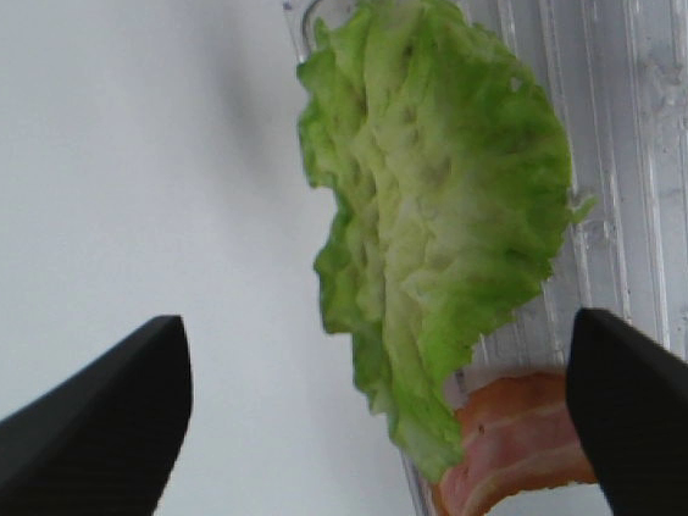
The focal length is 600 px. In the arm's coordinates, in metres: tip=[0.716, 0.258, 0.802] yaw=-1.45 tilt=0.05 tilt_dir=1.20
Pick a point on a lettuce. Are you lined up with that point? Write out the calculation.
Lettuce: at (436, 223)
Going straight down, the gripper lands at: (376, 354)
Offset right in the image ≈ 0.015 m
Offset up in the image ≈ 0.007 m
Image right, in the arm's axes = (cos(yaw), sin(yaw)) = (cos(-1.45), sin(-1.45)) = (0.121, -0.993)
Image up, in the arm's axes = (-sin(yaw), cos(yaw)) = (0.993, 0.121)
Move = offset right · image right + offset up · image up = 0.015 · (0.121, -0.993) + 0.007 · (0.993, 0.121) = (0.009, -0.014) m
Target = tip + move = (0.716, 0.258) + (0.009, -0.014) = (0.725, 0.244) m
Length of the move = √(0.009² + (-0.014)²) = 0.017 m
Lined up (within 0.02 m)? 0.017 < 0.02, so yes
